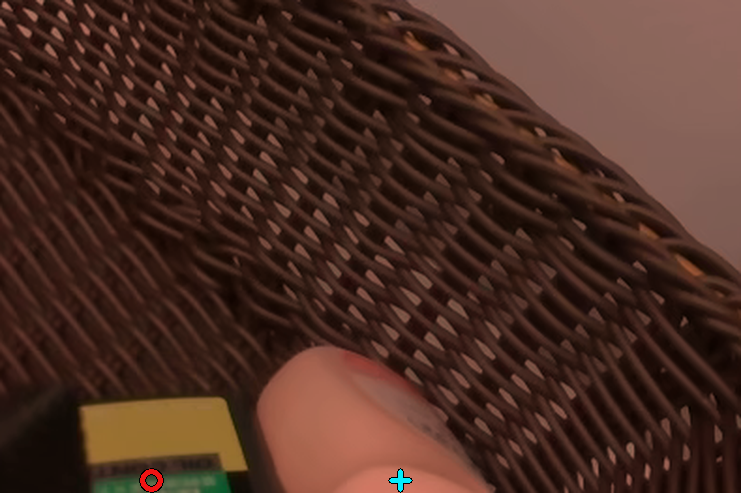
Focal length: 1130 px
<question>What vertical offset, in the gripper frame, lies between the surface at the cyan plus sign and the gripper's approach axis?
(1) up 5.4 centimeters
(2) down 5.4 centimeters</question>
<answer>2</answer>
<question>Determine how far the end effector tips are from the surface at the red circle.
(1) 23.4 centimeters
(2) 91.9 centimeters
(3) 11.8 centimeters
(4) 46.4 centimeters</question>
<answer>3</answer>
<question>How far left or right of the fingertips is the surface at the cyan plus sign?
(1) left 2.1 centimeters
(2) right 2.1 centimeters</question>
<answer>1</answer>
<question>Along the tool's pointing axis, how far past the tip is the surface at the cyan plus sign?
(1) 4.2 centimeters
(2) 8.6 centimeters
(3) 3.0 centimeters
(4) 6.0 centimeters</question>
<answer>4</answer>
